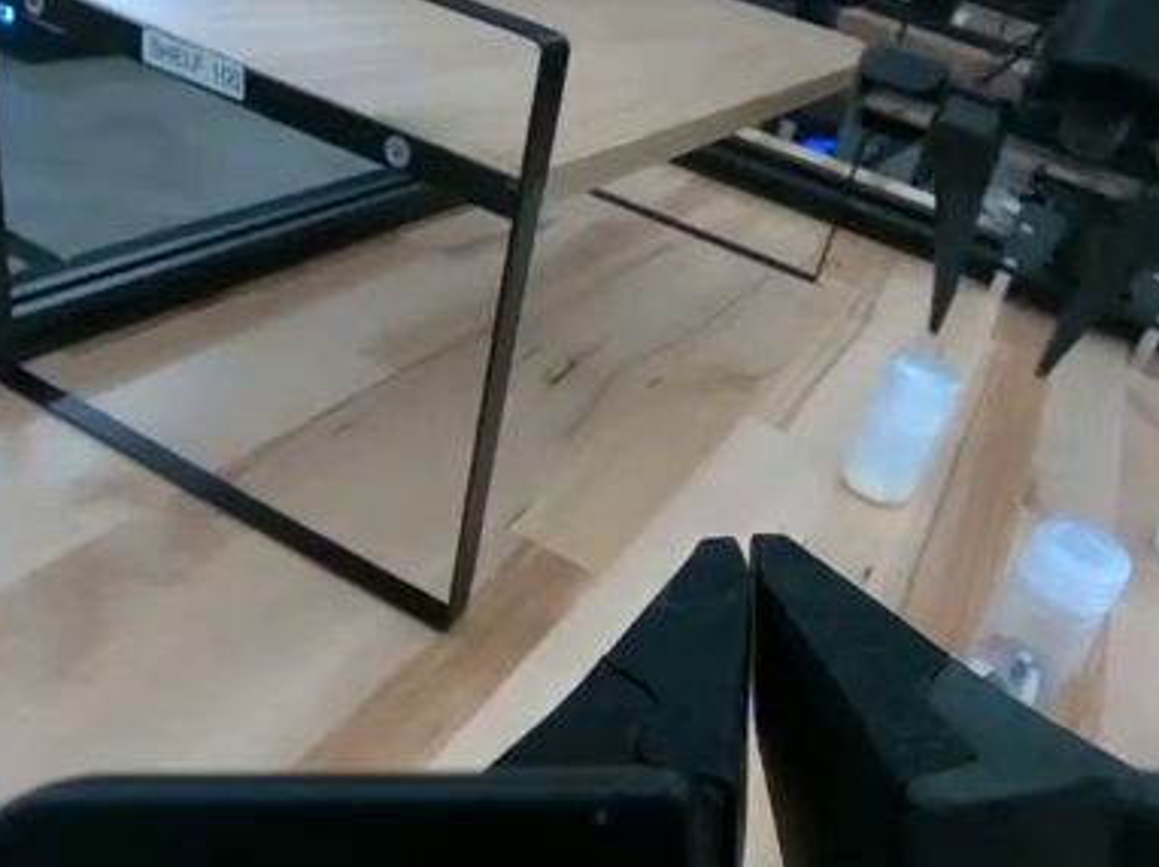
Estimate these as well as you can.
Is the width of the white cap at [1078, 568] too great for fingers that open to 47 millimetres?
No

which way should the white cap at [1078, 568] move sideways to be horizontally centered in the image? one word please.
Left

